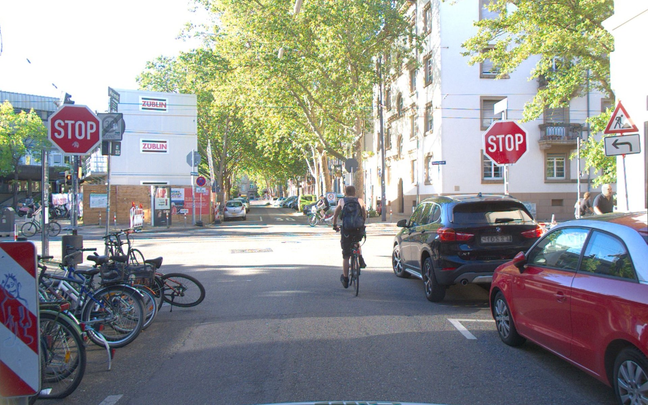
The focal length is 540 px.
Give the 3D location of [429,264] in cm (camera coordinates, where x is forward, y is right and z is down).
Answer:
(907, 166, 103)

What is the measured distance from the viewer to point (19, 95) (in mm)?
75895

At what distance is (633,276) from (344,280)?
236 inches

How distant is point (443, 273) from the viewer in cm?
824

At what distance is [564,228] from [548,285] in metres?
0.54

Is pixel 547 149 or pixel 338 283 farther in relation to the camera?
pixel 547 149

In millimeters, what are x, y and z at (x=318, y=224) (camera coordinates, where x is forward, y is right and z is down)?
(32869, -660, 1444)

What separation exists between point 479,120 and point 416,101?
5953mm

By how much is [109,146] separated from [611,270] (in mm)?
8761

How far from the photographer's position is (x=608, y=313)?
13.3ft

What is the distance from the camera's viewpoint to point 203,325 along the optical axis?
7.18 meters

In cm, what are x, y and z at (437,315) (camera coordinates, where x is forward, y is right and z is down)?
(763, 152, 155)

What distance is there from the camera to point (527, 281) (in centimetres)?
550

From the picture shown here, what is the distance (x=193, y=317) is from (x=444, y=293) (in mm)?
3852

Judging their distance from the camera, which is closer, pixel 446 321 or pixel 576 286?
pixel 576 286

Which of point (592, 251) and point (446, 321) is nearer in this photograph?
point (592, 251)

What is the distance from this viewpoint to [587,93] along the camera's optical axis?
18394 mm

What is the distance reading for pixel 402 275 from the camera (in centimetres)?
1143

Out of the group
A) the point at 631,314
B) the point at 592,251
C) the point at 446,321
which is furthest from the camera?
the point at 446,321

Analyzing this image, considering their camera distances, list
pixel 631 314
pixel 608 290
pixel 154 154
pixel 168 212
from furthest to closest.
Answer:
1. pixel 154 154
2. pixel 168 212
3. pixel 608 290
4. pixel 631 314

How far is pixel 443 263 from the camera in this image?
8151 mm

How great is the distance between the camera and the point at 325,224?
3459 centimetres

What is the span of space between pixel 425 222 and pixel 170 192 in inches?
1055
